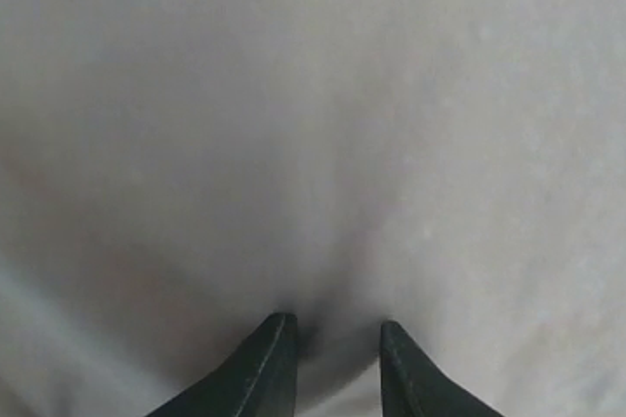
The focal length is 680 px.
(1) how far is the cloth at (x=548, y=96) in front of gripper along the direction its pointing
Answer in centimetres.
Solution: Around 2.5 centimetres
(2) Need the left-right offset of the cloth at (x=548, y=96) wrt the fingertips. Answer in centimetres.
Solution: Right 4.1 centimetres
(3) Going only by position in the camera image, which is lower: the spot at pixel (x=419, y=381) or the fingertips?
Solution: The spot at pixel (x=419, y=381)
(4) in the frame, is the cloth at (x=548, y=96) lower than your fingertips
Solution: No
